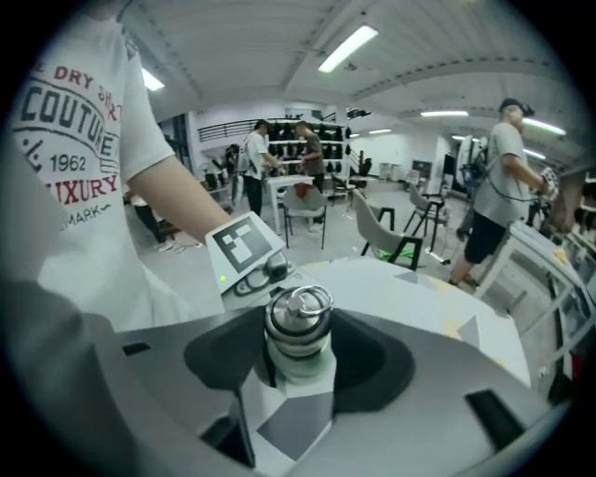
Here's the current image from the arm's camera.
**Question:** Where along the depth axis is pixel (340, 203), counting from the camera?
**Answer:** It's roughly 336.9 centimeters from the lens.

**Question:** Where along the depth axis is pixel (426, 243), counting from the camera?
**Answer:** It's roughly 170.2 centimeters from the lens.

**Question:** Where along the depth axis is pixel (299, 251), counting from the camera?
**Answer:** It's roughly 170.5 centimeters from the lens.

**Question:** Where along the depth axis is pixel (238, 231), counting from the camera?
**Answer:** It's roughly 14.8 centimeters from the lens.

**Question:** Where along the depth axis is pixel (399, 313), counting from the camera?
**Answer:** It's roughly 21.2 centimeters from the lens.

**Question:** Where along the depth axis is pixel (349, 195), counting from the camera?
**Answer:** It's roughly 348.7 centimeters from the lens.

